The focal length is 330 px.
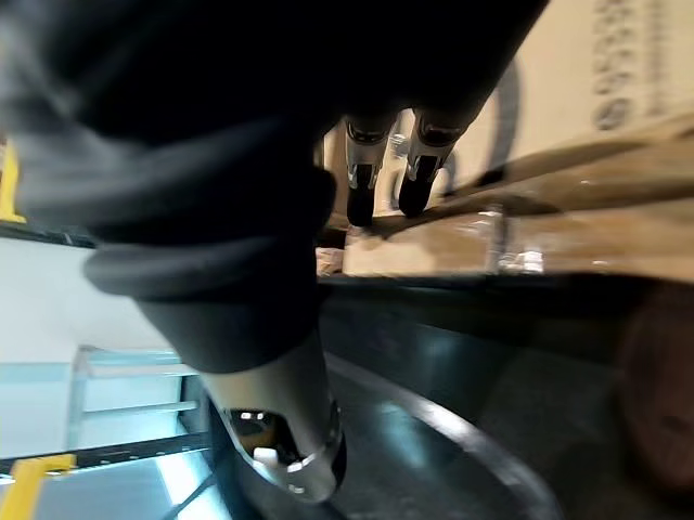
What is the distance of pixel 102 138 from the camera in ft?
0.138

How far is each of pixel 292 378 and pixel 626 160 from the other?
0.102 metres

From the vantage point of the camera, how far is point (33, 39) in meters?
0.035

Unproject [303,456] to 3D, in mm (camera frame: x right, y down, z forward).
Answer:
(-9, 49, 86)

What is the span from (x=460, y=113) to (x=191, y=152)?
2.42 inches

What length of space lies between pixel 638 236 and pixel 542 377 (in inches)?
1.98

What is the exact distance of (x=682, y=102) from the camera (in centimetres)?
7.7

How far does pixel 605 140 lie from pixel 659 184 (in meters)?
0.018

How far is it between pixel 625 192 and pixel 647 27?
4.2cm

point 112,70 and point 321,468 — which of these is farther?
point 321,468

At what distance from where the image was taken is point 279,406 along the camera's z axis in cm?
7.7

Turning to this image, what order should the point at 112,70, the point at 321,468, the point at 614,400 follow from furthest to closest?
the point at 321,468 → the point at 614,400 → the point at 112,70

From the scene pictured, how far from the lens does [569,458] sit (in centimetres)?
9.9

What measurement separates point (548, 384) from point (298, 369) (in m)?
0.061

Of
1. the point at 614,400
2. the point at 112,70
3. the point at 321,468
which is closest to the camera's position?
the point at 112,70

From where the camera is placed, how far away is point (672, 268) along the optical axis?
80mm

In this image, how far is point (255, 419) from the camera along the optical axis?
0.077 m

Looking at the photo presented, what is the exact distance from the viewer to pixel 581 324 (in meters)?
0.073

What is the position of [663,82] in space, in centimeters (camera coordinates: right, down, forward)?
(8.1, -4.7, 7.9)

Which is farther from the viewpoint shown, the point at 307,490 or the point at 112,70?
the point at 307,490

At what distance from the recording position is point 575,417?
0.257 ft

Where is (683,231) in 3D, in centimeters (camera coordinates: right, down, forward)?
(8.3, -1.0, 7.7)

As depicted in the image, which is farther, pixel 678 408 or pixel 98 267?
pixel 678 408
